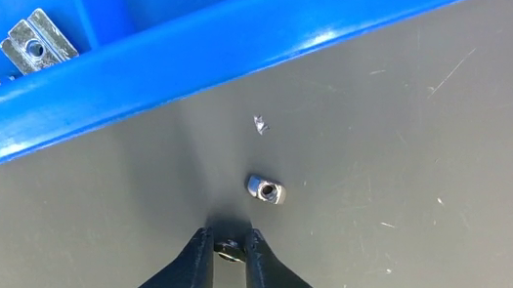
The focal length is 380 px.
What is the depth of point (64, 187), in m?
0.147
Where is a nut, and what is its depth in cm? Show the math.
Location: (266, 190)
Edge pixels: (247, 184), (286, 196)
Apparent size = sqrt((286 - 247)^2 + (196 - 184)^2) = 41 px
Actual size ≈ 1.5 cm
Depth = focal length * actual size / apparent size = 380 * 1.5 / 41 = 13.9 cm
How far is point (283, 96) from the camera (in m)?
0.141
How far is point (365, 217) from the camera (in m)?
0.151
